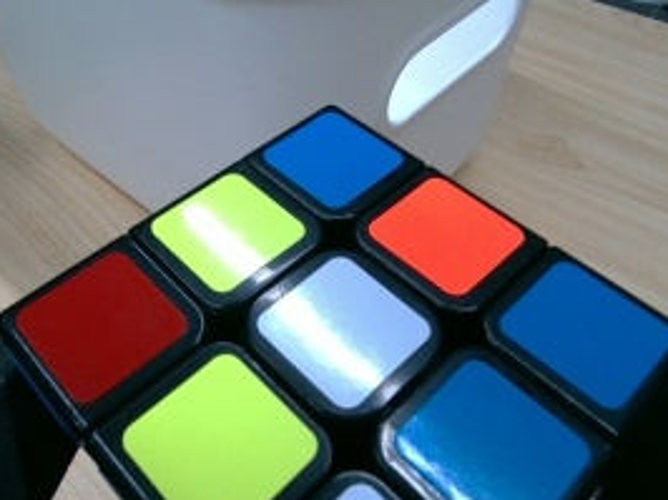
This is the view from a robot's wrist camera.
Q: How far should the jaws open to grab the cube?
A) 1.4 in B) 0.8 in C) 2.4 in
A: B
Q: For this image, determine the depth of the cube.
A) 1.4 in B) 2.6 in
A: B
